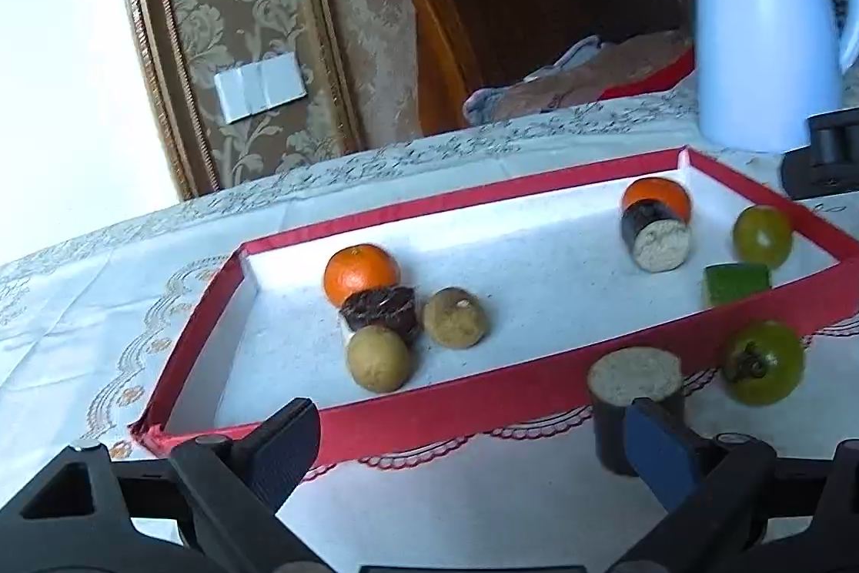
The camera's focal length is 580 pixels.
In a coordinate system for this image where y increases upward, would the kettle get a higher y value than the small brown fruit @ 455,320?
Yes
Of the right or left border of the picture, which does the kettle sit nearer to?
Right
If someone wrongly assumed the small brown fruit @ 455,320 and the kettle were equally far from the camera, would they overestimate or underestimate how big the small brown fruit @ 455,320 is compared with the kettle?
Overestimate
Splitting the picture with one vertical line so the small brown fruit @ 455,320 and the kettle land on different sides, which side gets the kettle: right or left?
Right
